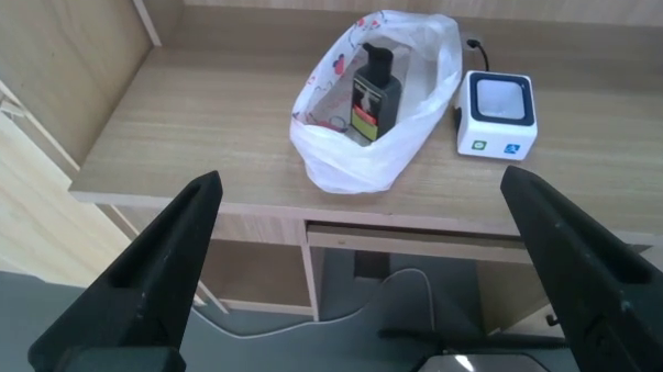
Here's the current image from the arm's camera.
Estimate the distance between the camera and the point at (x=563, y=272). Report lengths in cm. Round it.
roughly 10 centimeters

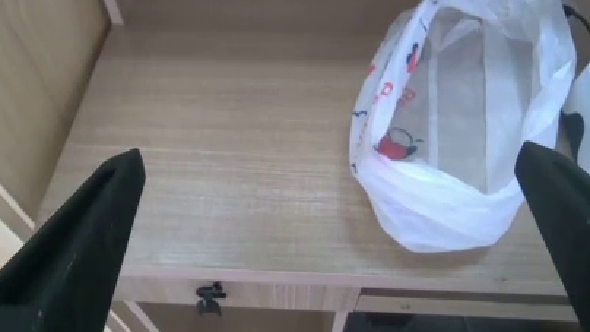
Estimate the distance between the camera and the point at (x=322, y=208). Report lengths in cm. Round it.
roughly 46 centimeters

